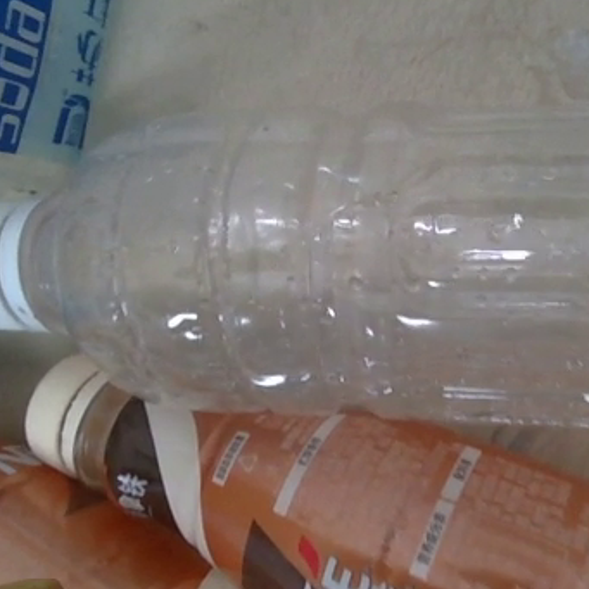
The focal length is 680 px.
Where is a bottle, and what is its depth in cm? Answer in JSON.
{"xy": [401, 259], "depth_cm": 11.4}
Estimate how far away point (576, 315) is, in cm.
11.0
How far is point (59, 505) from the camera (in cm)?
16.5
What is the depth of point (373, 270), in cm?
11.5
